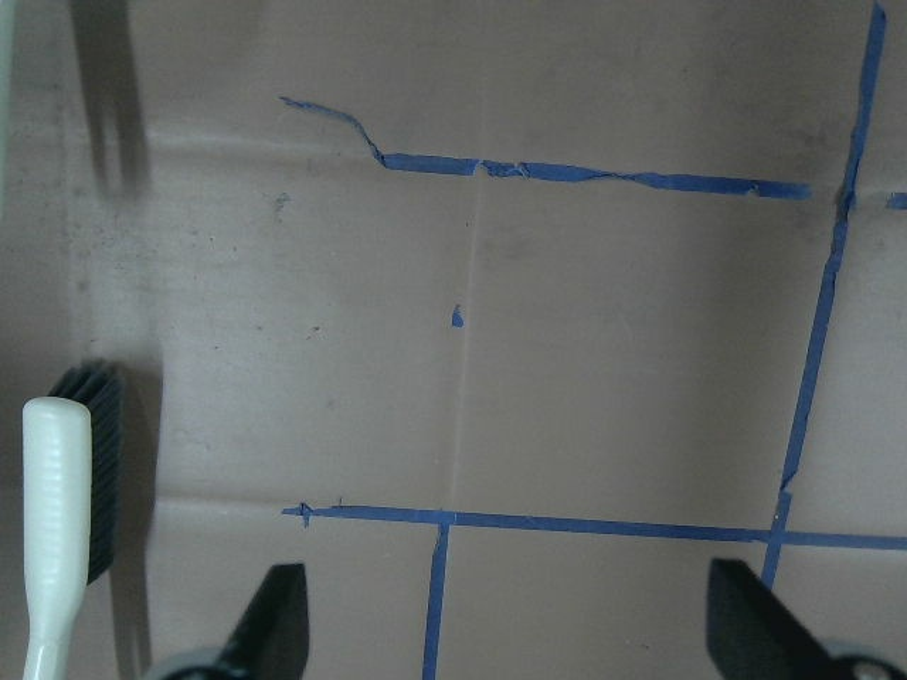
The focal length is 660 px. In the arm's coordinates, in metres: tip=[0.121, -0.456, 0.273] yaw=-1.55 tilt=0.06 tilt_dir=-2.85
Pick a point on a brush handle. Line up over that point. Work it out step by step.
Brush handle: pixel (54, 424)
Spot straight below the gripper: (468, 357)
Error right in the image ≈ -0.245 m
Error up in the image ≈ -0.024 m
Image right, in the arm's axes = (cos(yaw), sin(yaw)) = (cos(-1.55), sin(-1.55)) = (0.021, -1.000)
Image up, in the arm's axes = (-sin(yaw), cos(yaw)) = (1.000, 0.021)
Move = error right · image right + error up · image up = -0.245 · (0.021, -1.000) + (-0.024) · (1.000, 0.021) = (-0.029, 0.244) m
New position = tip + move = (0.121, -0.456) + (-0.029, 0.244) = (0.092, -0.212) m
Distance to move = √((-0.029)² + 0.244²) = 0.246 m
Lined up already (within 0.02 m)? 0.246 ≥ 0.02, so no
